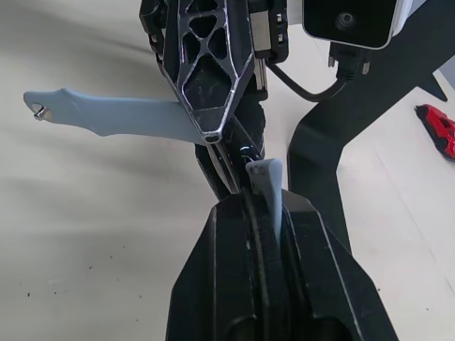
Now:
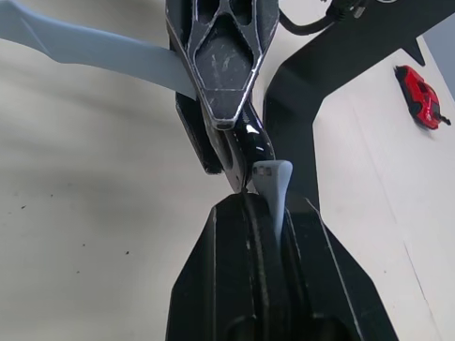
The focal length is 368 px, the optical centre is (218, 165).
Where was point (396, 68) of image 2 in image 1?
[416, 108]
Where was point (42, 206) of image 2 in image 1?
[104, 265]
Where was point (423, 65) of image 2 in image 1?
[445, 100]
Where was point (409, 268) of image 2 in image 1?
out of view
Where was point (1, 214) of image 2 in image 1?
[73, 274]
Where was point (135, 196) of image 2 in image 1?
[180, 251]
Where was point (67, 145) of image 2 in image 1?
[120, 212]
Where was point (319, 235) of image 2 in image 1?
on the gripper
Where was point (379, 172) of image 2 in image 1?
[410, 211]
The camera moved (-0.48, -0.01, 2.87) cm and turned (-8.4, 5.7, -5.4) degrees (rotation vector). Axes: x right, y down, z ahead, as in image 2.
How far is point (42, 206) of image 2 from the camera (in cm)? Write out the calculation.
In image 1: (104, 265)
Lens distortion: small
Without the rotation = (104, 265) rotated by (8.4, -5.7, 5.4) degrees = (60, 199)
Shift in x = 60 - 42 = 18 px
Pixels from centre = 60 - 218 = -158 px
Depth = (focal length × move right - pixels from centre × move ahead) / shift = (368 × (-0.48) - (-158) × 2.87) / 18 = (-176.64 - (-453.46)) / 18 = 276.82 / 18 = 15.4 cm
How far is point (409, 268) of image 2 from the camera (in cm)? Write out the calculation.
In image 1: out of view, so can't triangulate
Estimated depth ≈ 31.4 cm
